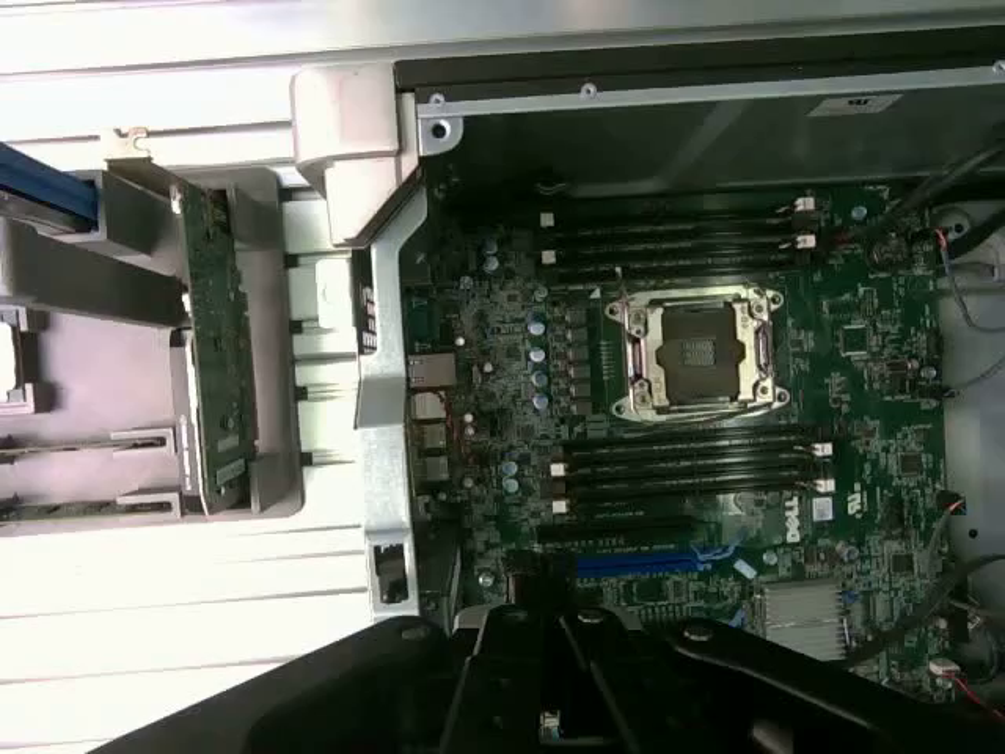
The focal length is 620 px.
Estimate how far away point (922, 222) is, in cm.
35.2
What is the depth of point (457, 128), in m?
0.205
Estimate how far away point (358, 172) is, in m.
0.204
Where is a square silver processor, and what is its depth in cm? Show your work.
Pixel: (699, 352)
Edges: (625, 359), (771, 349)
Size in pixels = √((771 - 625)² + (359 - 349)²) = 146 px
True size ≈ 8.4 cm
Distance from the camera = focal length × true size / size in pixels = 620 × 8.4 / 146 = 35.7 cm
